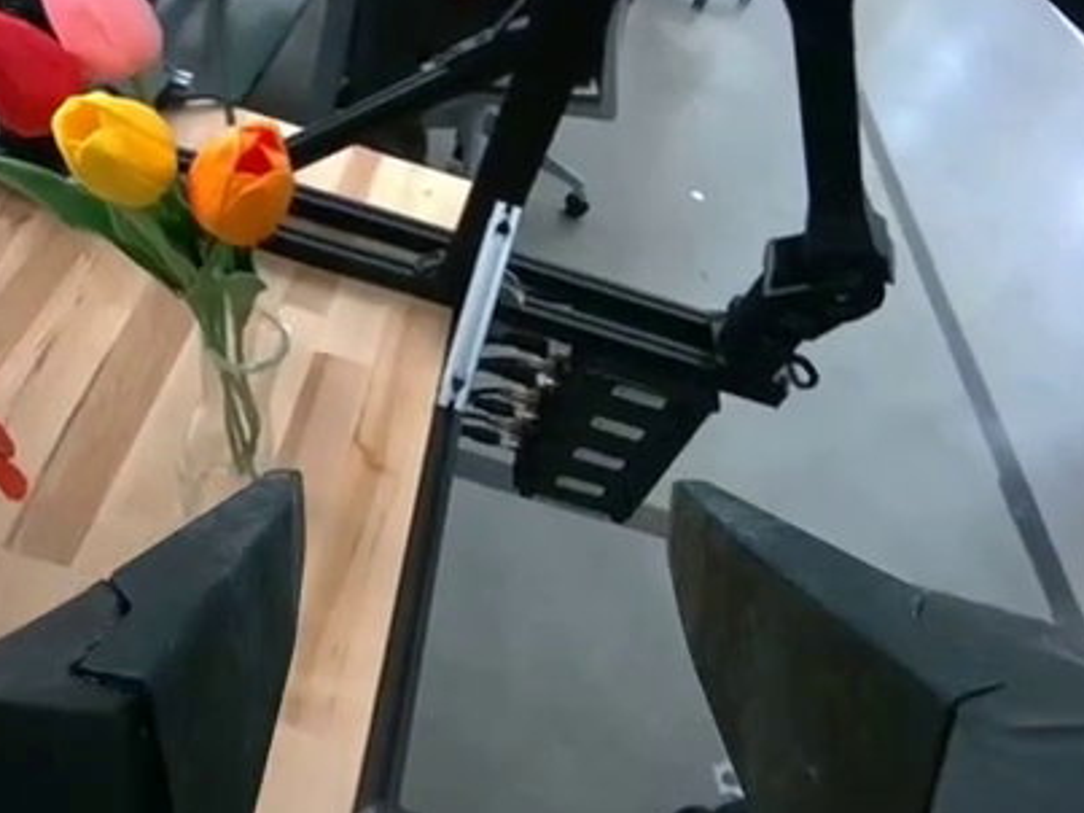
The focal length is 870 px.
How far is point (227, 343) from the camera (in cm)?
41.8
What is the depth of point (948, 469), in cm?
215.7
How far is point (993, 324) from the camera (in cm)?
266.8
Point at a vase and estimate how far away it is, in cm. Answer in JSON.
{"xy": [232, 440], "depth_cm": 51.0}
